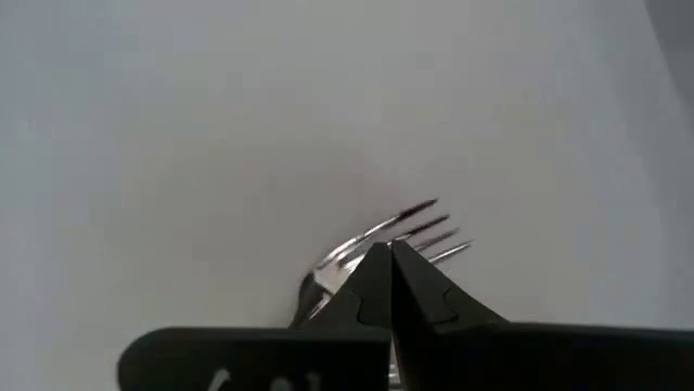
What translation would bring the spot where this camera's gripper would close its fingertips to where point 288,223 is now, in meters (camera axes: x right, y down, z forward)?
(-0.036, -0.008, 0.036)

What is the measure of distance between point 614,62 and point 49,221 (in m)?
0.241

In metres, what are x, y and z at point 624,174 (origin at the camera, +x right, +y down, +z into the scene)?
(0.127, -0.011, 0.160)

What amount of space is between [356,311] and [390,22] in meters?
0.121

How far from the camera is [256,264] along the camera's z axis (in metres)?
0.145

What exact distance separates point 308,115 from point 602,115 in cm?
13.2

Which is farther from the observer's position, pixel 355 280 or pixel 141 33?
pixel 141 33

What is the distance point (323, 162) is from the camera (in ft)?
0.472

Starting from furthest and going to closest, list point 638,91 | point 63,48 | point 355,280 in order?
point 638,91, point 63,48, point 355,280

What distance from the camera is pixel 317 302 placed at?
150 mm

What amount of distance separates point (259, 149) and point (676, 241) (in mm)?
191

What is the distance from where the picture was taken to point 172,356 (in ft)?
0.108

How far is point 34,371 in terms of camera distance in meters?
0.139

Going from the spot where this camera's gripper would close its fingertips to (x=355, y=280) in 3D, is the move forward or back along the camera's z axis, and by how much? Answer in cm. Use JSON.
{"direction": "back", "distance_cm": 3.2}

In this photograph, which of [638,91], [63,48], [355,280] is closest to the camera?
[355,280]

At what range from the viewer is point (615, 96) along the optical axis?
15.4 cm

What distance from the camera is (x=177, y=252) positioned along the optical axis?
141 mm

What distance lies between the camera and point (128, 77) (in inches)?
5.19

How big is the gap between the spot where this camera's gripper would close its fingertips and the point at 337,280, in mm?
47

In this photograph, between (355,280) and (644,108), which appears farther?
(644,108)

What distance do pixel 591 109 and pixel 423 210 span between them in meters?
0.089

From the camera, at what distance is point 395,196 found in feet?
0.489

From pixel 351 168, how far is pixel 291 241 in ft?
0.129

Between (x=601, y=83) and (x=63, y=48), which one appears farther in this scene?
(x=601, y=83)

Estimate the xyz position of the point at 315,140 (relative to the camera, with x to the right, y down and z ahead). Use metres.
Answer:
(-0.014, -0.023, 0.143)

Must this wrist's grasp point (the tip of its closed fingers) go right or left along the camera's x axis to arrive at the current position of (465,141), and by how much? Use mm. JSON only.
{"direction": "right", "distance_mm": 39}

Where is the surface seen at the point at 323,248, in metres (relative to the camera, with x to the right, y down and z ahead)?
(-0.011, 0.021, 0.148)
